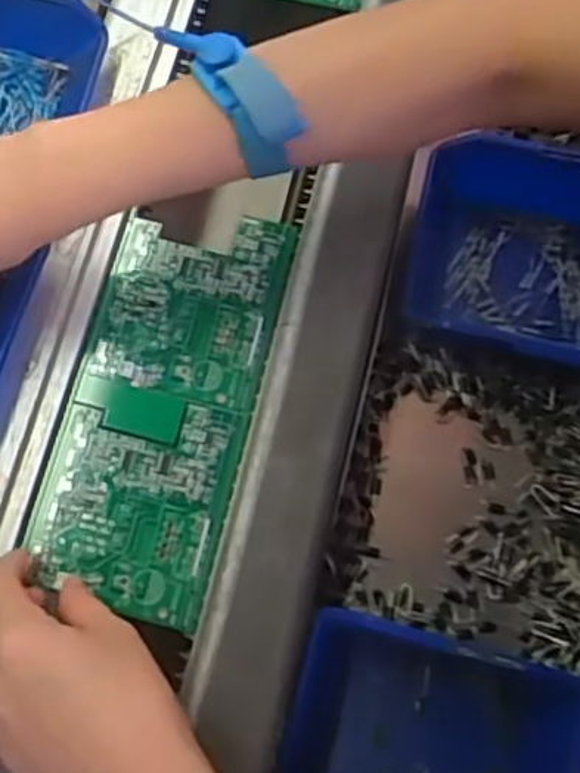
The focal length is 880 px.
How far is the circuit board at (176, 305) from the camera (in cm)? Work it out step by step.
Edges: (247, 219), (199, 402)
Real size ≈ 10.5 cm
Size in pixels = √((247 − 199)² + (402 − 219)²) = 189 px
Depth = focal length × real size ÷ size in pixels = 880 × 10.5 ÷ 189 = 48.9 cm
